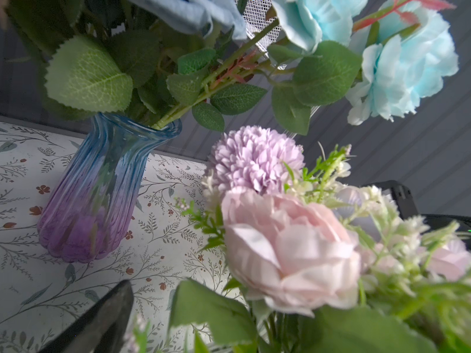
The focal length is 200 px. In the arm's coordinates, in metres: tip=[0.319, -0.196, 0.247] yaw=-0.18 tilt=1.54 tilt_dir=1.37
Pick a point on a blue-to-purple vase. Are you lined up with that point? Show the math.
Blue-to-purple vase: at (85, 219)
Spot straight below the gripper: below the image
Error right in the image ≈ -0.107 m
Error up in the image ≈ 0.130 m
Image right, in the arm's axes = (cos(yaw), sin(yaw)) = (cos(-0.18), sin(-0.18)) = (0.984, -0.179)
Image up, in the arm's axes = (-sin(yaw), cos(yaw)) = (0.179, 0.984)
Move = error right · image right + error up · image up = -0.107 · (0.984, -0.179) + 0.130 · (0.179, 0.984) = (-0.082, 0.147) m
New position = tip + move = (0.319, -0.196) + (-0.082, 0.147) = (0.237, -0.049) m
Distance to move = √((-0.082)² + 0.147²) = 0.168 m
Lined up (within 0.02 m)? 0.168 ≥ 0.02, so no
